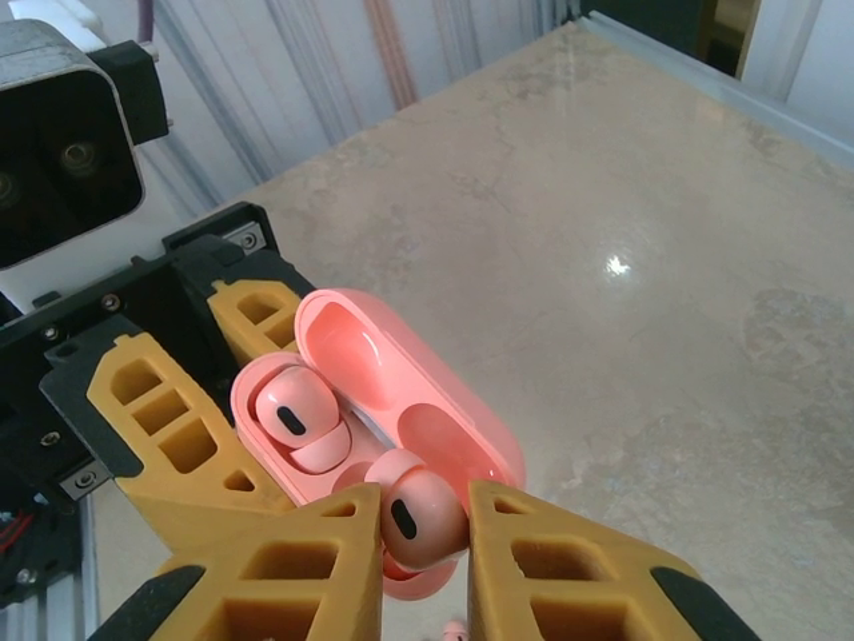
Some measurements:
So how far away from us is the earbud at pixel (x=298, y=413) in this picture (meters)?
The range from the camera to the earbud at pixel (x=298, y=413) is 0.103 meters.

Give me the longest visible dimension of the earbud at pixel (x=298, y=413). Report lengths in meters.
The actual length of the earbud at pixel (x=298, y=413) is close to 0.022 meters.

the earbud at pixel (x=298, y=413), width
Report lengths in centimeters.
A grasp on the earbud at pixel (x=298, y=413) requires a jaw opening of about 1.3 centimeters.

